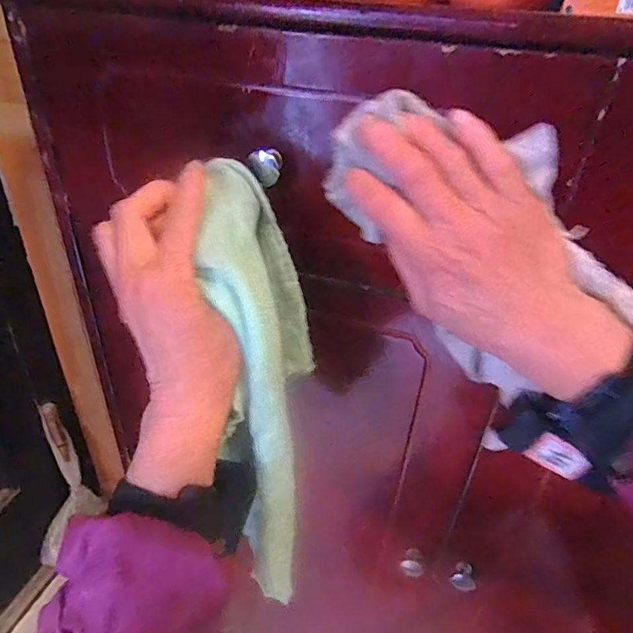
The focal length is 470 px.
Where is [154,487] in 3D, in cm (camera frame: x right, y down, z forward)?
(-8.3, 8.7, 24.1)

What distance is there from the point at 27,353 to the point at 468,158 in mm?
680

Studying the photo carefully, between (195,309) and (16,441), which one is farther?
(16,441)

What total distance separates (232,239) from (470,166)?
135 mm

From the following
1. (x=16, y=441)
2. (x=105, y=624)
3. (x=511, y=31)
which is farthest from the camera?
(x=16, y=441)

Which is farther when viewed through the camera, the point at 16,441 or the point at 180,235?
the point at 16,441

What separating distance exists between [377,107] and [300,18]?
2.95 inches

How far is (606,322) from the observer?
0.254 meters

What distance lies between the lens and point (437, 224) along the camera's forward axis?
250 millimetres

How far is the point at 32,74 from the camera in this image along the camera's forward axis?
34.0 centimetres

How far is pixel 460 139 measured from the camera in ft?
0.838

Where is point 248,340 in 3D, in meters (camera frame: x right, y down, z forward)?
(-0.037, 0.013, 0.255)

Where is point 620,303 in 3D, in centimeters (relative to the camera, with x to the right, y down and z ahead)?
(16.7, -0.7, 25.9)

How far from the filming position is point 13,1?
31.6 centimetres

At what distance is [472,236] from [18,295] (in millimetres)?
633

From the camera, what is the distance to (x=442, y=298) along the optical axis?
0.265 meters

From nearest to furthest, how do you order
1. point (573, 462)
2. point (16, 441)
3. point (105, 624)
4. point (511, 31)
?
point (105, 624), point (511, 31), point (573, 462), point (16, 441)

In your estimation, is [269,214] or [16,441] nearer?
[269,214]

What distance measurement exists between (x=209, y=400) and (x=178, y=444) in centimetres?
2.8

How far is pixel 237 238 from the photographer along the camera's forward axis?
0.266 meters

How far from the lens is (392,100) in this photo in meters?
0.256

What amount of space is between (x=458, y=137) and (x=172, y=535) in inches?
9.82

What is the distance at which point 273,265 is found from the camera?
0.312 meters
